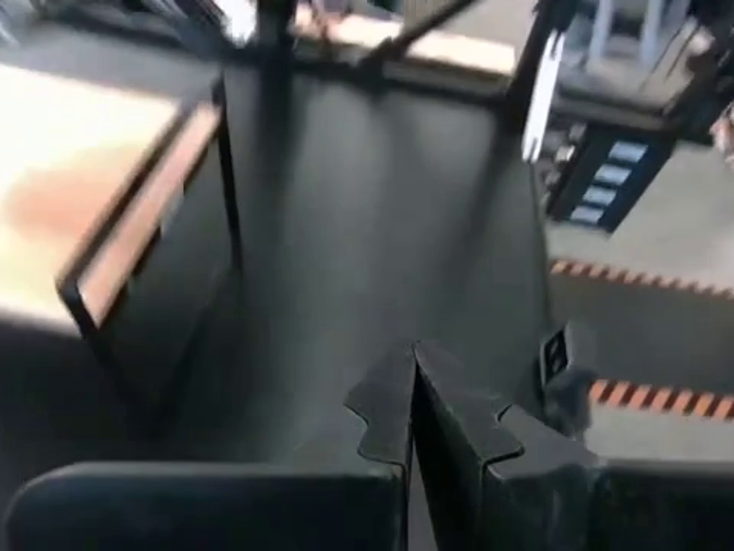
From the camera's point of view, which is nearer: the spot at [635, 418] or the spot at [49, 391]?

the spot at [49, 391]

What's the camera depth reading for the spot at [136, 360]? No need to be exact.

about 40 cm

The spot at [32, 210] or the spot at [369, 403]: which one is nearer the camera?

the spot at [369, 403]

The spot at [136, 360] to the spot at [369, 403], how far? No need to be exact.

about 38 cm

Camera-to-spot at [297, 300] range? No need to be exact.

about 46 cm

Estimate depth: the spot at [40, 260]. No need to be exact.

about 28 cm

